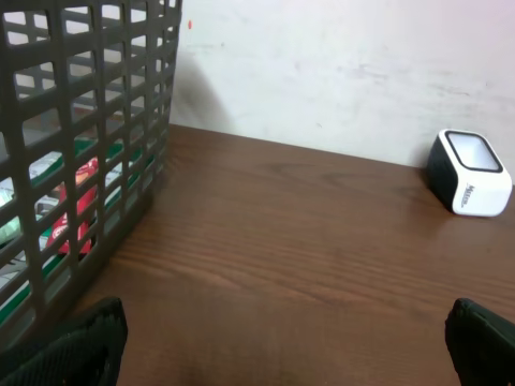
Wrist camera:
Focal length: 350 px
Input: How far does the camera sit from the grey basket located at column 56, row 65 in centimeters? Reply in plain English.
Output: I'd say 17.5 cm.
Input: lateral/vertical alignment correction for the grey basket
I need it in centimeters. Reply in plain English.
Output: 11.5 cm to the left and 5.3 cm up to line up with the grey basket.
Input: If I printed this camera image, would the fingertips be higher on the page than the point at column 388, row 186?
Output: No.
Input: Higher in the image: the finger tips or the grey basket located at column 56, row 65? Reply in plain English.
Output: The grey basket located at column 56, row 65 is higher in the image.
